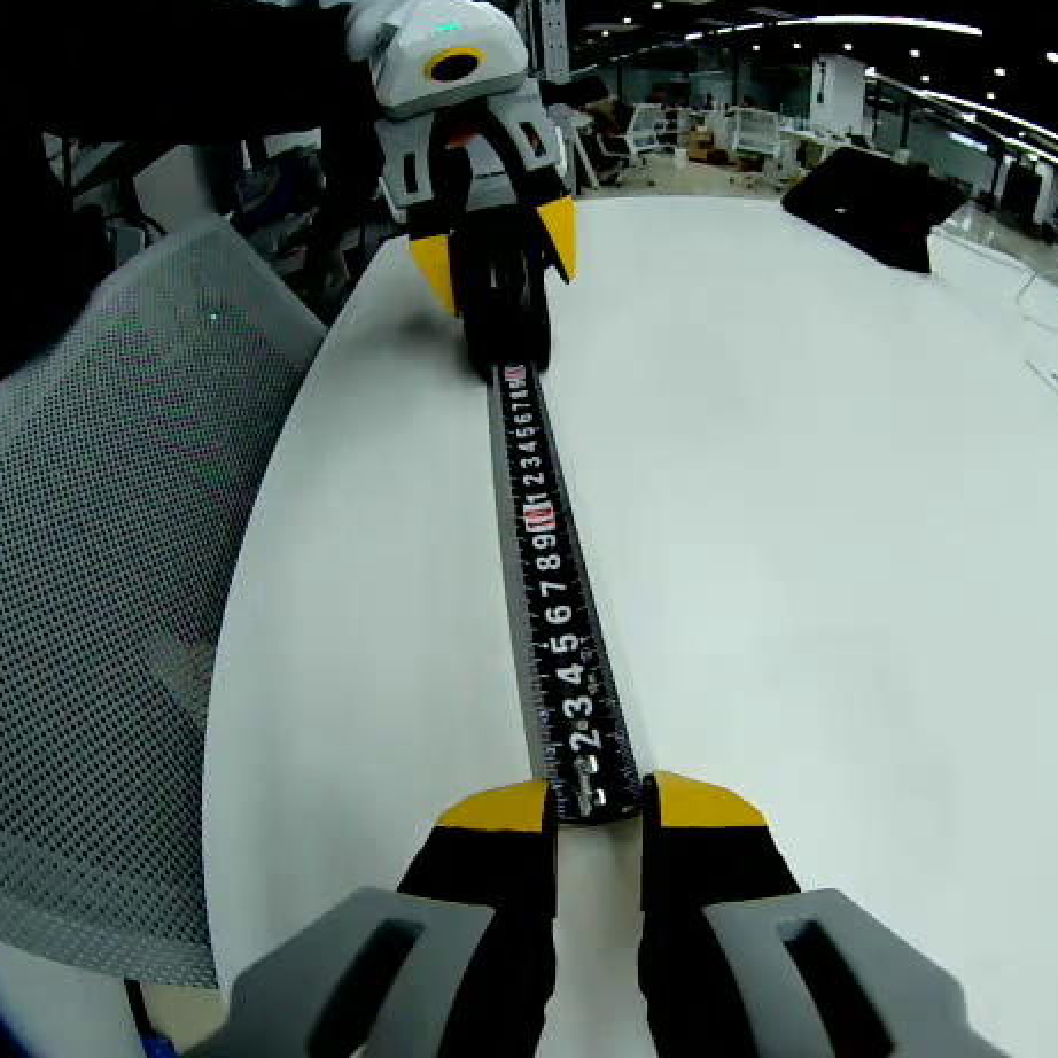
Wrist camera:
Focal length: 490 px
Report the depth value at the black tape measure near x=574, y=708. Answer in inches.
5.1 in
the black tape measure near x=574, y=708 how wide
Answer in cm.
2.6 cm
